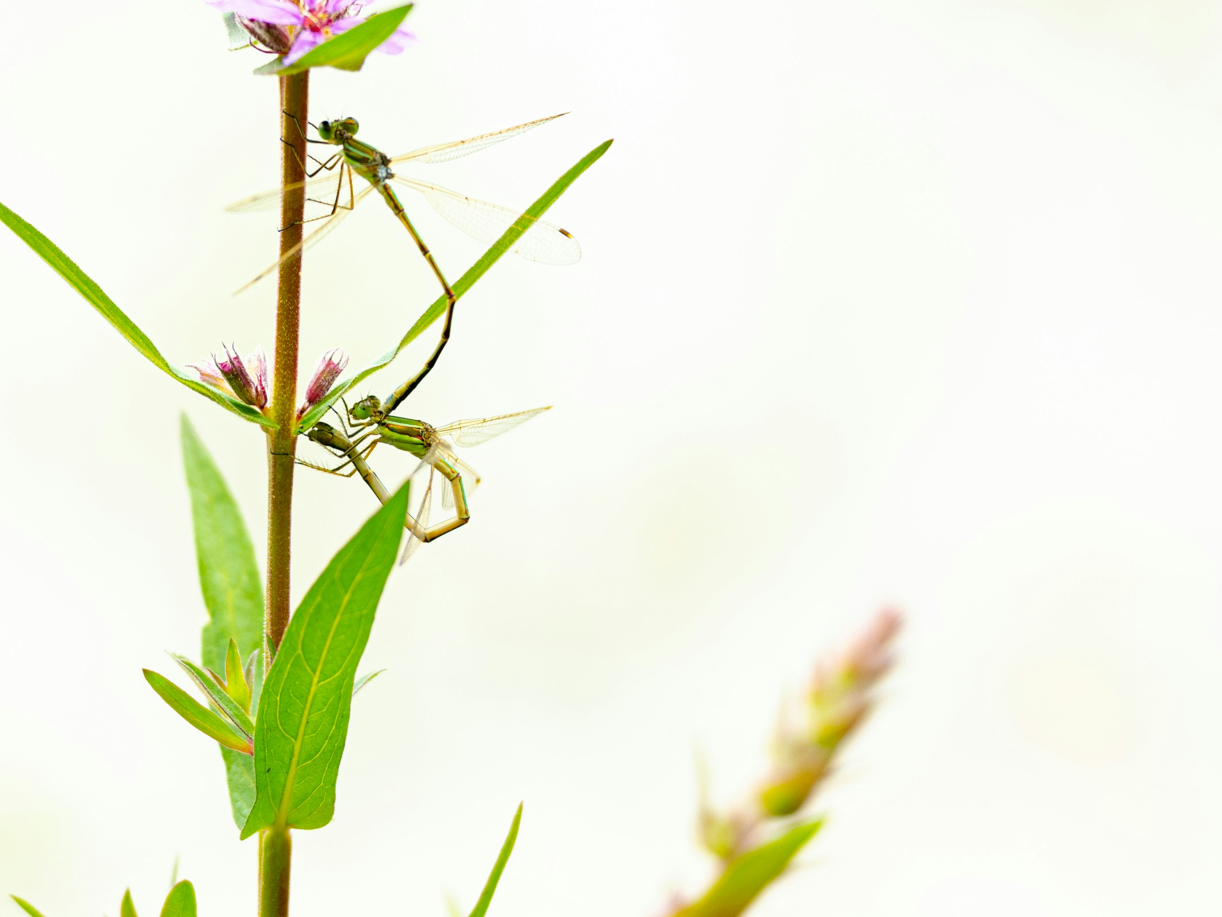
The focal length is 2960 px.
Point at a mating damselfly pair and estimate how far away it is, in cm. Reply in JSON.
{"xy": [372, 410], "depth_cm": 31.6}
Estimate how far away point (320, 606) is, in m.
0.308
